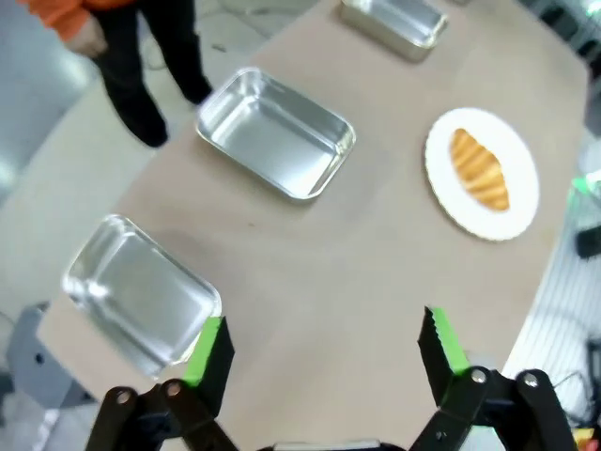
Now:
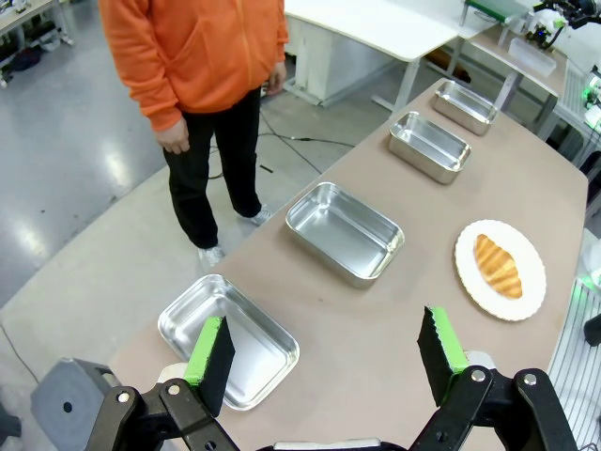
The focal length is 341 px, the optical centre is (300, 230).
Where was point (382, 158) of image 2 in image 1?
[334, 30]
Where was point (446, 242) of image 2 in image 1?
[414, 137]
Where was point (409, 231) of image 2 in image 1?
[366, 124]
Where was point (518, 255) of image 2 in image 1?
[505, 156]
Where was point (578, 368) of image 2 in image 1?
[567, 284]
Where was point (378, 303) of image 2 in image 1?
[325, 223]
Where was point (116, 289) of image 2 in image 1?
[75, 207]
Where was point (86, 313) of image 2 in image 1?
[50, 239]
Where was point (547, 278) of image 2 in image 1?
[539, 186]
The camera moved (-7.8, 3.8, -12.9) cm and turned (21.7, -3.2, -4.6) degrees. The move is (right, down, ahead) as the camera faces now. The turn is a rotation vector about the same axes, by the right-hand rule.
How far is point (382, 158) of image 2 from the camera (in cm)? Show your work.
Same point in image 1: (334, 30)
Lens distortion: too large to triangulate
Depth ≈ 73.4 cm
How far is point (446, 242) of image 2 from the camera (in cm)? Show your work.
Same point in image 1: (414, 137)
Lens distortion: too large to triangulate
Depth ≈ 62.2 cm
